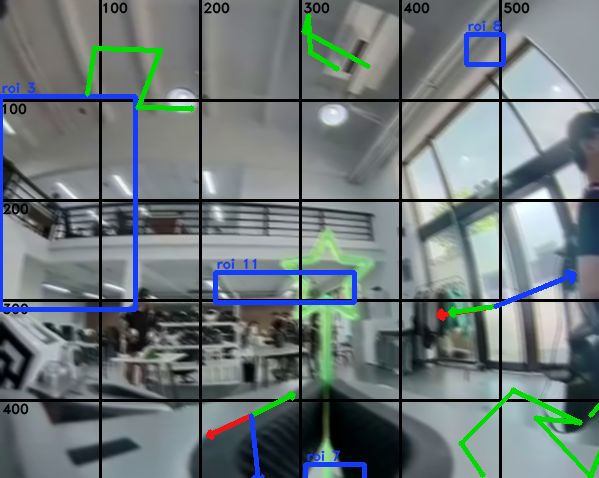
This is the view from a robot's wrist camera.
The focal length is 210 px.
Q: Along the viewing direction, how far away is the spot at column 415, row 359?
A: 334 cm
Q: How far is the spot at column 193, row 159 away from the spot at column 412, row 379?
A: 686 cm
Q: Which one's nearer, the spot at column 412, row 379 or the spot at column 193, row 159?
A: The spot at column 412, row 379
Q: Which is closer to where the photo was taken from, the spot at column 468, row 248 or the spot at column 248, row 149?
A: The spot at column 468, row 248
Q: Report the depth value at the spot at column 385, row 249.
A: 487 cm
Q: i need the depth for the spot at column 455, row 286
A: 275 cm
